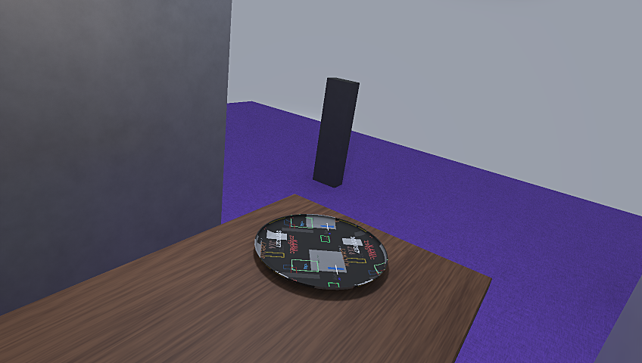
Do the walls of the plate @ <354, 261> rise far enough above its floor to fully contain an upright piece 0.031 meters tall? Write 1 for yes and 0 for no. 0
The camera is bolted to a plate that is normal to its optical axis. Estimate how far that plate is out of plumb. 22 degrees
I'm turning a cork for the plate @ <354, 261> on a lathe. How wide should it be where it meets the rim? 0.264 meters
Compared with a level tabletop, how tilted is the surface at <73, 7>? 90 degrees
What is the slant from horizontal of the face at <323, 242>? 0 degrees
